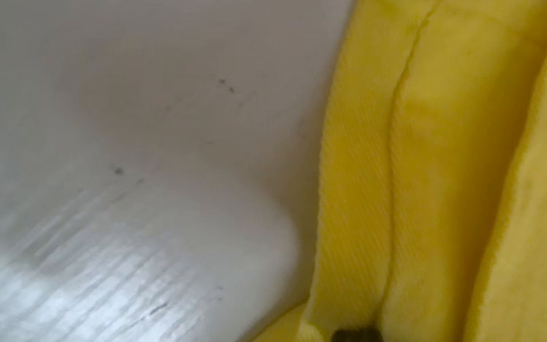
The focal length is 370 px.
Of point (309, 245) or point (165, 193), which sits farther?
point (309, 245)

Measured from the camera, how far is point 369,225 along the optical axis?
9.3 centimetres

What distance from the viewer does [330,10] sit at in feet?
0.258

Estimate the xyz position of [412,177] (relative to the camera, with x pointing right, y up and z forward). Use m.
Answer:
(0.036, -0.002, 0.092)

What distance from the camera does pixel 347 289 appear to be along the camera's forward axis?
3.80 inches

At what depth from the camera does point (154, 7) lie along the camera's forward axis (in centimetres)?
6.9

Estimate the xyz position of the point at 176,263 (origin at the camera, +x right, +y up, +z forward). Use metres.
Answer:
(-0.021, -0.020, 0.097)

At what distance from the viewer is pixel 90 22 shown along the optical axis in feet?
0.223

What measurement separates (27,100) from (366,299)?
0.080 meters

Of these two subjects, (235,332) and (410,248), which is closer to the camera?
(410,248)

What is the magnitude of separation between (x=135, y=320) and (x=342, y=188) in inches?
2.22

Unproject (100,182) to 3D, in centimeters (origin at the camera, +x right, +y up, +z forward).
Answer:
(-3.2, -0.2, 8.2)

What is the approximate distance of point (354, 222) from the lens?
3.69 inches

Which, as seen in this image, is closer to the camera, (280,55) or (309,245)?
(280,55)

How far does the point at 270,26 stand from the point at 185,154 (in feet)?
0.101

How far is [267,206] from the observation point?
9.8 centimetres

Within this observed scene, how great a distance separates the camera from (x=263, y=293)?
4.42 inches

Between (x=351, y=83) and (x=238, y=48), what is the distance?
27mm

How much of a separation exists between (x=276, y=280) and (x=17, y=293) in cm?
5.6

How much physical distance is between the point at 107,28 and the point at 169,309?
64 mm

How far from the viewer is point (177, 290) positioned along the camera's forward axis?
0.100 metres
